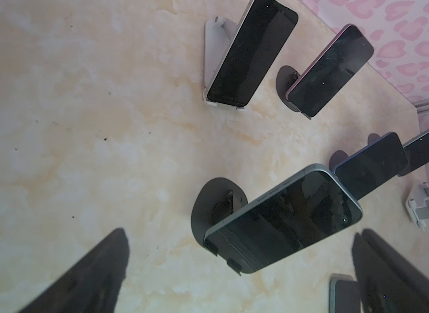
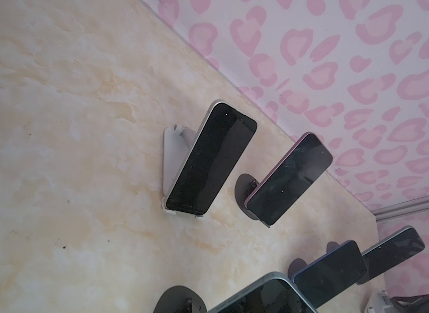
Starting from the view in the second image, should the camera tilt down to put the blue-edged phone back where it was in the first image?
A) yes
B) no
A
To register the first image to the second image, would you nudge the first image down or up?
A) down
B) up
A
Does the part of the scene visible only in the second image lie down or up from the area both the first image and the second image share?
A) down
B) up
B
